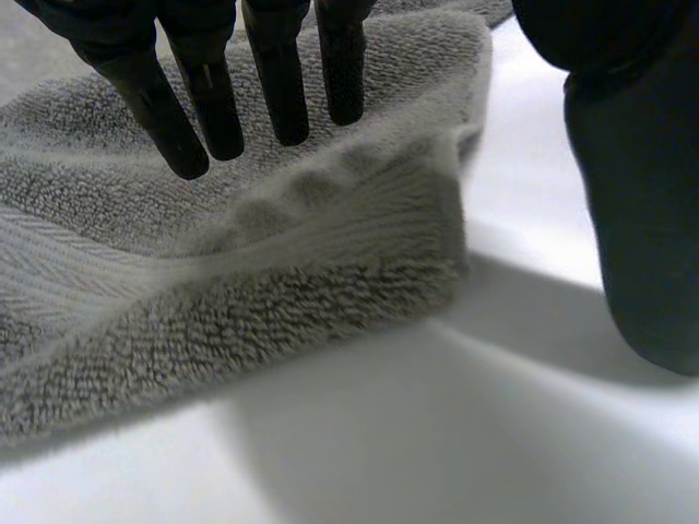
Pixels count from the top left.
Query: Please give distance of the spot at (518, 357) from the spot at (50, 505).
[a] 18.8 cm
[b] 8.9 cm
Result: a
Query: Measure the spot at (184, 443) to the spot at (221, 485), straight line.
[a] 2.2 cm
[b] 4.8 cm
Result: a
Query: Find the distance between the spot at (318, 426) and the spot at (477, 377).
[a] 6.2 cm
[b] 10.5 cm
Result: a
Query: Can you tell how far the spot at (518, 357) is from the camera?
[a] 15.7 cm
[b] 5.6 cm
[c] 3.3 cm
[d] 9.3 cm
Result: a
Query: Along the viewing direction, how far away is the spot at (184, 443)?
[a] 36.2 cm
[b] 7.6 cm
[c] 16.6 cm
[d] 78.9 cm
Result: c
Query: what is distance of the spot at (477, 377) to the camera
[a] 15.7 cm
[b] 105.8 cm
[c] 29.6 cm
[d] 55.9 cm
Result: a
Query: If I'm looking through this camera, how far away is the spot at (50, 505)?
[a] 3.8 cm
[b] 10.1 cm
[c] 6.2 cm
[d] 16.5 cm
Result: d
